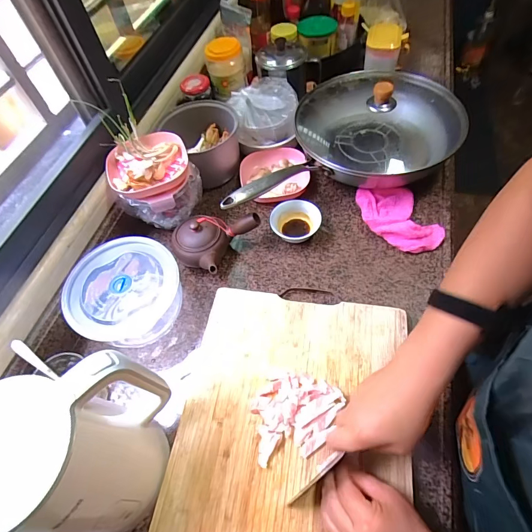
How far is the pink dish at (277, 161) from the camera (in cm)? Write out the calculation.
Edges: (239, 175), (310, 175)
Actual size ≈ 15.2 cm
Size in pixels = 310 - 239 = 71 px
Focal length ≈ 350 px
Distance from the camera = focal length × actual size / size in pixels = 350 × 15.2 / 71 = 74.9 cm
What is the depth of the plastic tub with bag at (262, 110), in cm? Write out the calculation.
Edges: (264, 77), (264, 149)
Actual size ≈ 16.0 cm
Size in pixels = 149 - 77 = 72 px
Distance from the camera = focal length × actual size / size in pixels = 350 × 16.0 / 72 = 77.8 cm
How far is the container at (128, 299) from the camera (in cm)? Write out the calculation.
Edges: (61, 291), (182, 291)
Actual size ≈ 20.3 cm
Size in pixels = 182 - 61 = 121 px
Distance from the camera = focal length × actual size / size in pixels = 350 × 20.3 / 121 = 58.7 cm
